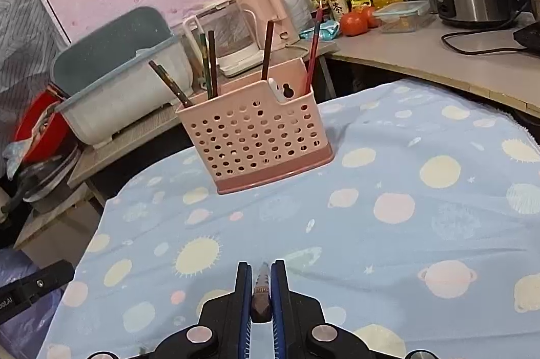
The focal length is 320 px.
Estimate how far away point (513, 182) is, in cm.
27.6
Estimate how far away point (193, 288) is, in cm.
34.6
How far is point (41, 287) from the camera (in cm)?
17.6
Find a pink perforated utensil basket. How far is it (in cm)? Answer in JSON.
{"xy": [250, 137], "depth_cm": 43.2}
